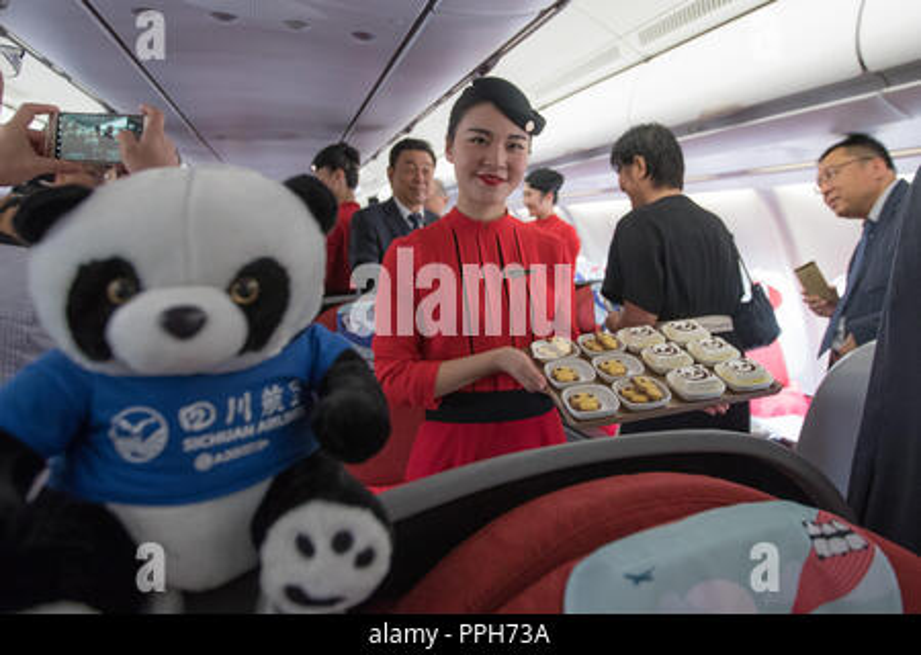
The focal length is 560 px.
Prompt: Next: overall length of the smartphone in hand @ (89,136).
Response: Somewhere around 5.6 inches.

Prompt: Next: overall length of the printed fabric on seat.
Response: Somewhere around 13.3 inches.

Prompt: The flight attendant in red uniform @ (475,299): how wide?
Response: Best guess: 15.3 inches.

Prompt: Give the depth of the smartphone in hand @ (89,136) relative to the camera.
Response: It's about 33.7 inches away.

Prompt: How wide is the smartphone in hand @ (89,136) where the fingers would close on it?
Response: Best guess: 3.0 inches.

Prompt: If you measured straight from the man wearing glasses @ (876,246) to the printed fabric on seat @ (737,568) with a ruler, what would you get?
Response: It's about 72.7 inches.

